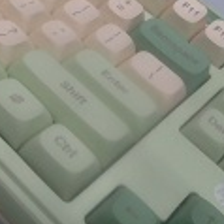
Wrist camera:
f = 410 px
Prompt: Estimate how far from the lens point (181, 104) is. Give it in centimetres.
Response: Its depth is about 17.0 centimetres.

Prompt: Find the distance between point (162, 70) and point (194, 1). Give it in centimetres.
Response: Approximately 5.1 centimetres.

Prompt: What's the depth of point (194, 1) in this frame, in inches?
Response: Somewhere near 7.9 inches.

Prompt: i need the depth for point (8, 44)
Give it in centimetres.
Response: The depth is 14.8 centimetres.

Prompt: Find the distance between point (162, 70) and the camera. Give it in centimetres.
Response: It's 17.0 centimetres away.

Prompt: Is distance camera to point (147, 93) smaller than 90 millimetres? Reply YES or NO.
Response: NO

